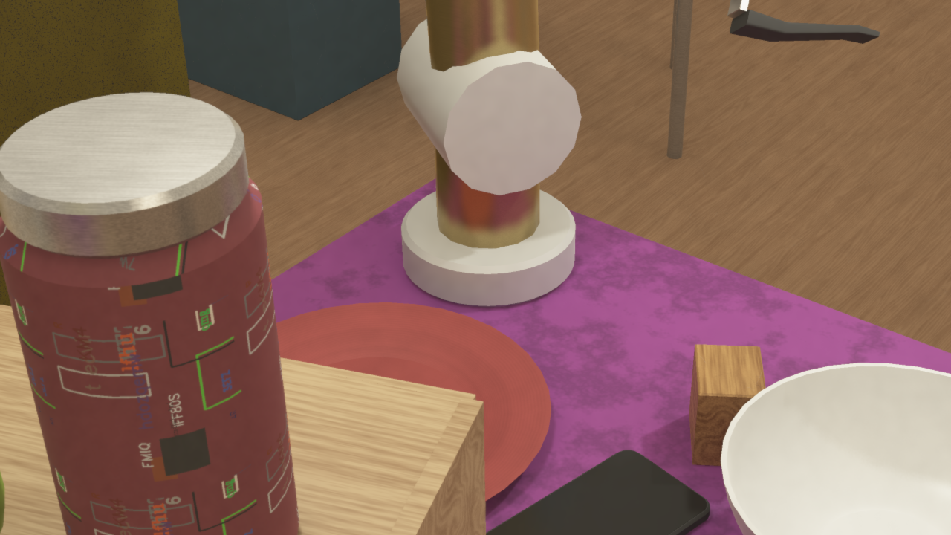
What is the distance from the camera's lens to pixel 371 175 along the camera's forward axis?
2.564 metres

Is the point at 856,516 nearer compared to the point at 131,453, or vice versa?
the point at 131,453

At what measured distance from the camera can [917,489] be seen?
821 mm

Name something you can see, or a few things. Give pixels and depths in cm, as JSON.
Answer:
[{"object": "jar", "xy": [148, 318], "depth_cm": 33.2}]

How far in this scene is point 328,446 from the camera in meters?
0.452

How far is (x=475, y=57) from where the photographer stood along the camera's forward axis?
920mm

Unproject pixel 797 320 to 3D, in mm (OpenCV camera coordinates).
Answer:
(224, 37, 981)

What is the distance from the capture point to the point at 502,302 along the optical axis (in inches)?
39.17

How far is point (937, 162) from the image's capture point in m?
2.568

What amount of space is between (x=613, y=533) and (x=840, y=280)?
60.84 inches

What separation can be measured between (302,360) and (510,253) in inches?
6.56

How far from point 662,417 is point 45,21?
668mm

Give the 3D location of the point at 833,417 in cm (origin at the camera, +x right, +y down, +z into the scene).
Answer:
(21.2, 8.9, 83.3)

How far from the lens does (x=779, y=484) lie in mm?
810

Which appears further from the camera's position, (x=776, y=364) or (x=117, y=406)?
(x=776, y=364)

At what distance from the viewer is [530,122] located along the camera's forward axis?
93.7 centimetres

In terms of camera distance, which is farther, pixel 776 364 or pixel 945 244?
pixel 945 244

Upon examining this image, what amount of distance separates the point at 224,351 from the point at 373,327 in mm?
616
